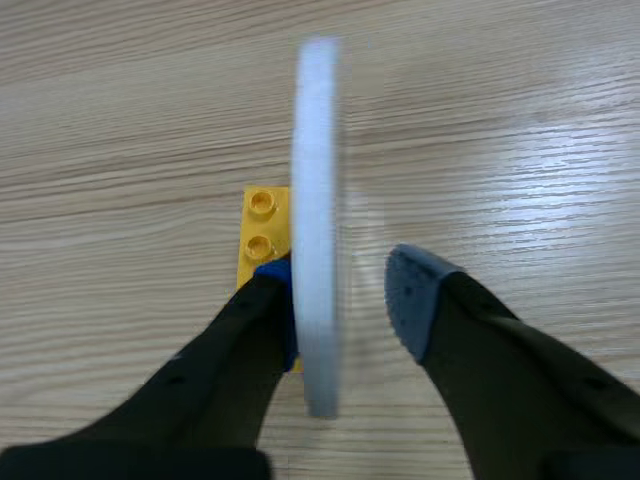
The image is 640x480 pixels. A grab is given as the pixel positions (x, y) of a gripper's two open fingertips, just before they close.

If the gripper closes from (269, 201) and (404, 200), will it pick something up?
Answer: Yes

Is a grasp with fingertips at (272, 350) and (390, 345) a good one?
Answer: Yes

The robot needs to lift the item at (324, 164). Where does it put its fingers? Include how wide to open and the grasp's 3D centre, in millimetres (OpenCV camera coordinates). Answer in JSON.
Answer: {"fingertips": [[277, 253], [390, 257]], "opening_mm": 35, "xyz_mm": [3, 2, 118]}

